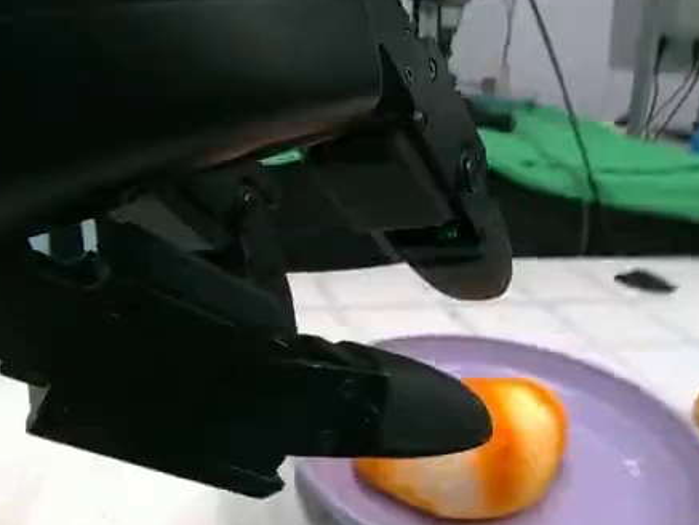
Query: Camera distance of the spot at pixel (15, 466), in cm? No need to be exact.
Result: 29 centimetres.
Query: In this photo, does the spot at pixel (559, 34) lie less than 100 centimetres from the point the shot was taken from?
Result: No.
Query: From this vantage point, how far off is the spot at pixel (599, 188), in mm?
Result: 652 millimetres.
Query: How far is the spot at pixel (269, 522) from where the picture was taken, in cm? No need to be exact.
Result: 26 centimetres.
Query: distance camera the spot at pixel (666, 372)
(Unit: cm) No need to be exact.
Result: 42 centimetres.
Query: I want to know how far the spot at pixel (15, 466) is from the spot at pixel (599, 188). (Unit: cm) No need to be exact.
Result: 58 centimetres.
